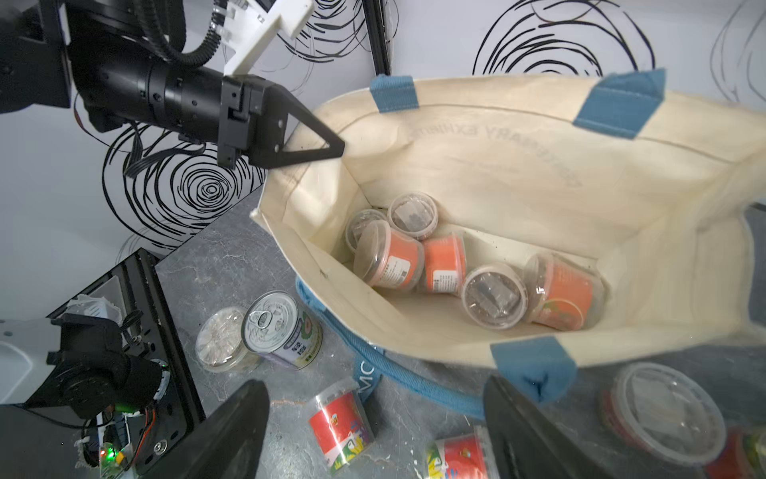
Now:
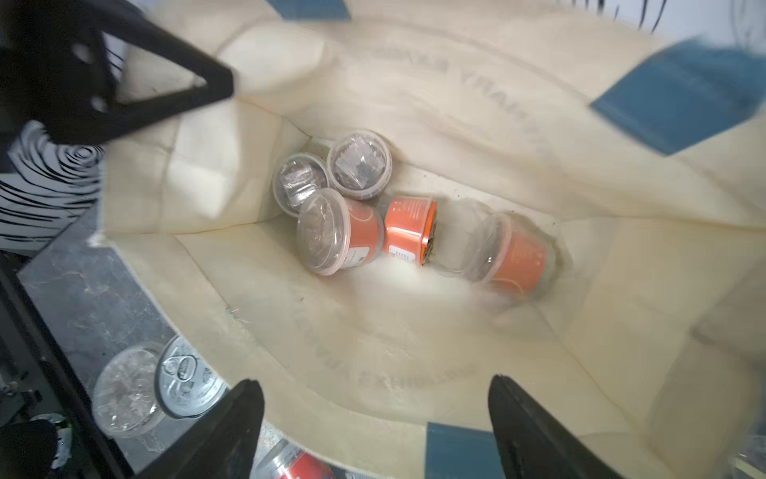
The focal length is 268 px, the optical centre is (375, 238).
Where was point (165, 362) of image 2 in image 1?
[251, 314]
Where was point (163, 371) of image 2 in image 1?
[248, 320]
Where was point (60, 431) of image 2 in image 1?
[164, 372]
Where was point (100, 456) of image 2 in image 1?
[185, 398]
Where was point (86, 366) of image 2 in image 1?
[186, 332]
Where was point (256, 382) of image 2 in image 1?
on the gripper
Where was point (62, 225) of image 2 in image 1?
[185, 238]
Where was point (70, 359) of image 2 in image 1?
[177, 326]
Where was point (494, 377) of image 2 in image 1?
on the gripper
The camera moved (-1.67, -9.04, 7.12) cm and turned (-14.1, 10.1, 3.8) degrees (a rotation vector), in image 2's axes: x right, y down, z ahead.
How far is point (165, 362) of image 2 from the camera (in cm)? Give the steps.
Match in image 1: (251, 314)
Lens distortion: small, but non-square pixels can throw off triangulation
Depth by eye ≈ 25.7 cm
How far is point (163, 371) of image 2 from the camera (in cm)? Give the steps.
Match in image 1: (248, 320)
Lens distortion: small, but non-square pixels can throw off triangulation
Depth by eye ≈ 25.4 cm
